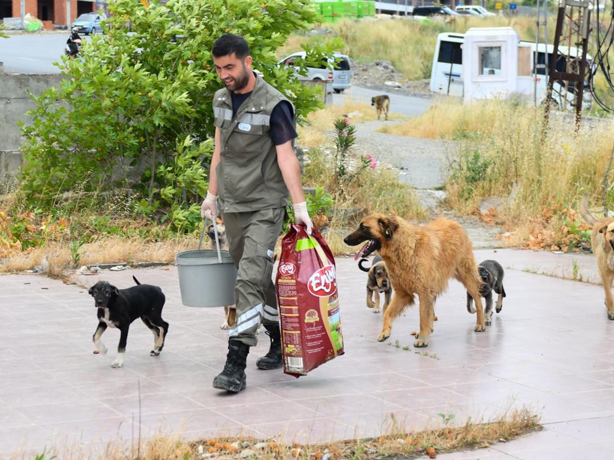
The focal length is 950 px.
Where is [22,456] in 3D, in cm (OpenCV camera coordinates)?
(-140, 112, 471)

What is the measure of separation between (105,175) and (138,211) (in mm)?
639

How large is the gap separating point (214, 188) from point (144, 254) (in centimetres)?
438

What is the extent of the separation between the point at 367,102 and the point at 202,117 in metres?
23.8

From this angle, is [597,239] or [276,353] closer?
[276,353]

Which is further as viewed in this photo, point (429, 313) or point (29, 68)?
point (29, 68)

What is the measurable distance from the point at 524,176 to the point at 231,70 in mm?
8780

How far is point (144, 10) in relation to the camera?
38.8 feet

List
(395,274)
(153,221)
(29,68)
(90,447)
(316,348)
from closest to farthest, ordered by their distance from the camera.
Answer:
1. (90,447)
2. (316,348)
3. (395,274)
4. (153,221)
5. (29,68)

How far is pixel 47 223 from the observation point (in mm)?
11352

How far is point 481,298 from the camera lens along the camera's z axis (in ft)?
26.9

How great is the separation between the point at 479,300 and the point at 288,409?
284cm

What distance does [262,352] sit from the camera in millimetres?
7291

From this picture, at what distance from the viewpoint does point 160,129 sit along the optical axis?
39.2 ft

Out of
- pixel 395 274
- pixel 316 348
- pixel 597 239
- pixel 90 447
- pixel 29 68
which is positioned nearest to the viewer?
pixel 90 447

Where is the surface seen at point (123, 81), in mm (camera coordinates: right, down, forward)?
(-2209, -1790, 11526)

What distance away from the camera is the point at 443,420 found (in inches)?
214

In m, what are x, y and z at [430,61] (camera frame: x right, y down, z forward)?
(6.83, -9.32, 52.90)

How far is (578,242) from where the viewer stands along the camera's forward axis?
486 inches

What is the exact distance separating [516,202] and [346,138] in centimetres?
269

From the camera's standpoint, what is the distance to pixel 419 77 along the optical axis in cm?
4965

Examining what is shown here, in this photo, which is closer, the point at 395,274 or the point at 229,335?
the point at 229,335

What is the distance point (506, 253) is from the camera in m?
12.2
